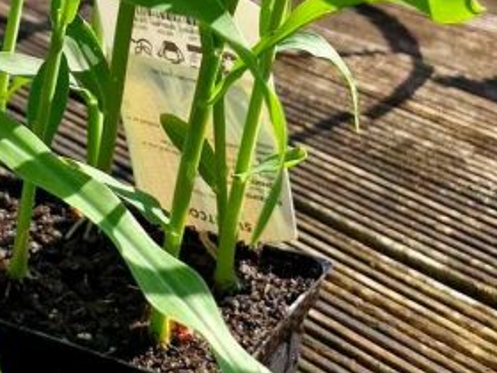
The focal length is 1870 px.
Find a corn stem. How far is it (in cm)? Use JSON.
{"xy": [189, 166], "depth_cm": 50.9}
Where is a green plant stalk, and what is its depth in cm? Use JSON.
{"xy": [251, 126], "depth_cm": 52.3}
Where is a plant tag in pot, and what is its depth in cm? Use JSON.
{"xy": [173, 100], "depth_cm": 55.8}
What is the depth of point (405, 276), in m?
0.635
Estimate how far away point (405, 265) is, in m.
0.642
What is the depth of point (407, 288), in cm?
62.8
